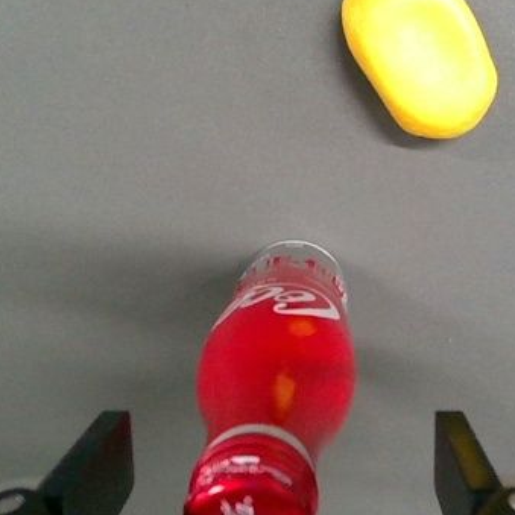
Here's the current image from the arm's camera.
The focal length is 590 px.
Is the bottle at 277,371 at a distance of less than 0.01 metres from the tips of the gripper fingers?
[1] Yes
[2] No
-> 2
